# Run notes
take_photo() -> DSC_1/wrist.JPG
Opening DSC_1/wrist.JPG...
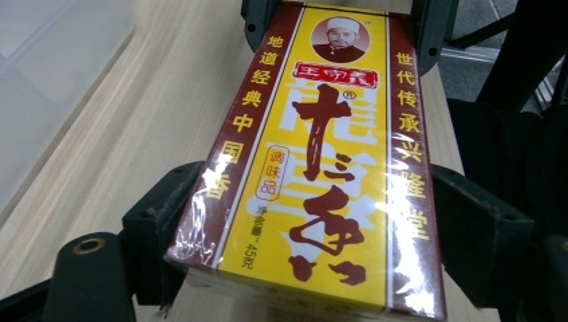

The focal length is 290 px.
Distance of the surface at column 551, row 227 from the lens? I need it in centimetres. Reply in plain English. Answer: Measured from the camera, the surface at column 551, row 227 is 23.3cm away.
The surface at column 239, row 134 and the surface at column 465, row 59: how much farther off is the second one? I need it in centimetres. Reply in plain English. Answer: How much farther the surface at column 465, row 59 is than the surface at column 239, row 134 from the camera: 113.8cm.
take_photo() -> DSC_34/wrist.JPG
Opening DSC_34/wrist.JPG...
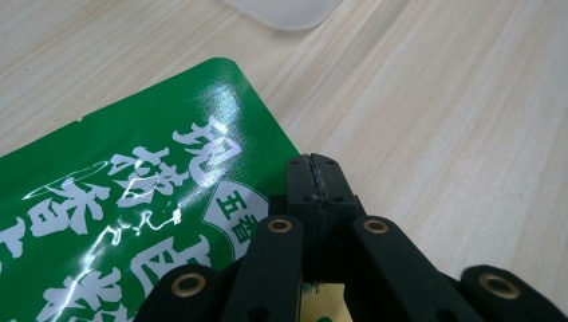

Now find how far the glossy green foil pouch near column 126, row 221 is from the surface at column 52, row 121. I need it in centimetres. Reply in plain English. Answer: The Euclidean distance from the surface at column 52, row 121 to the glossy green foil pouch near column 126, row 221 measures 5.9cm.
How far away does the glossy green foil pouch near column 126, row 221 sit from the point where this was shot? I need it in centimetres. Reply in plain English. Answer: In this image, the depth of the glossy green foil pouch near column 126, row 221 is roughly 10.7cm.
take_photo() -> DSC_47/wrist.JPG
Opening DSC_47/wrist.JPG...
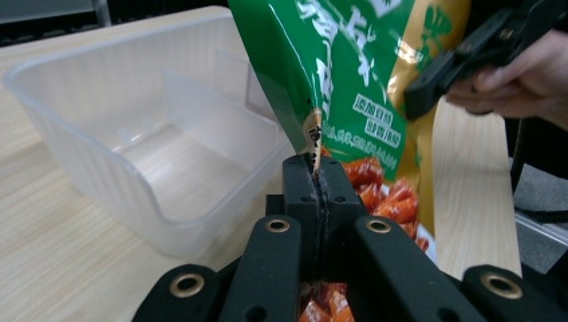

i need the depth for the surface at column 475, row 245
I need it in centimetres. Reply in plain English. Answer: The range from the camera to the surface at column 475, row 245 is 25.9cm.
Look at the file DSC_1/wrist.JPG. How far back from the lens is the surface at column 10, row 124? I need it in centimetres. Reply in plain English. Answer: Looking through the camera, the surface at column 10, row 124 is about 12.6cm away.
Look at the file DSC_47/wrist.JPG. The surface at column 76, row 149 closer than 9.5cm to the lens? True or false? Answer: False
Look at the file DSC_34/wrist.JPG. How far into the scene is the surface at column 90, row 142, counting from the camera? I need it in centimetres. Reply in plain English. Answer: The z-distance from the camera to the surface at column 90, row 142 is 11.9cm.
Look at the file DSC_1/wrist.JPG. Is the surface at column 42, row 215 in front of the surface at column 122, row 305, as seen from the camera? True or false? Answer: False
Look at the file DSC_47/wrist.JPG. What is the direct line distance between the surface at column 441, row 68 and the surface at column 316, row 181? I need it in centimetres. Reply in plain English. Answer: The distance from the surface at column 441, row 68 to the surface at column 316, row 181 is 12.2cm.
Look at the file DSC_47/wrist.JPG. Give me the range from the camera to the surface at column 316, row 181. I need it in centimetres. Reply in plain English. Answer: The depth of the surface at column 316, row 181 is 9.0cm.
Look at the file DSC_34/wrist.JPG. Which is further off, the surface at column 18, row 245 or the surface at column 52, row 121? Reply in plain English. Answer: As for the surface at column 18, row 245 and the surface at column 52, row 121, the farther away is the surface at column 52, row 121.
